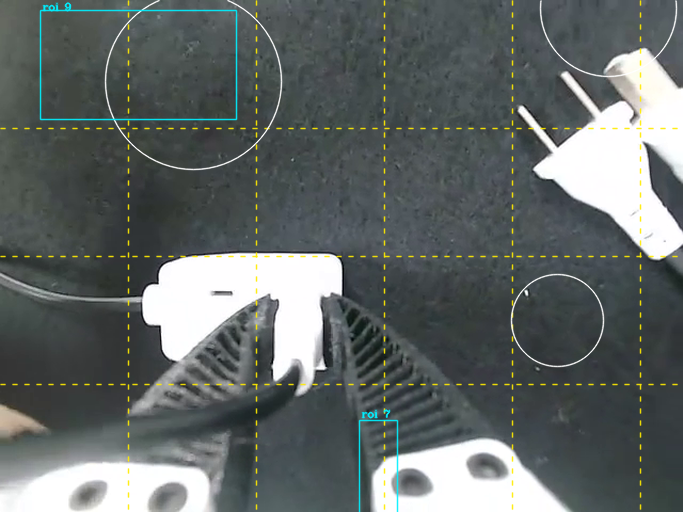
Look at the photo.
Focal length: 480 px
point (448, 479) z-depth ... 7.5 centimetres.
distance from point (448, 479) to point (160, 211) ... 10.5 centimetres.
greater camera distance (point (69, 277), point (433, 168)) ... Point (69, 277).
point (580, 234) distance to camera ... 12.1 centimetres.
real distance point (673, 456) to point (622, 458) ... 1.2 centimetres.
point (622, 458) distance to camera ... 12.6 centimetres.
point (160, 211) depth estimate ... 14.1 centimetres.
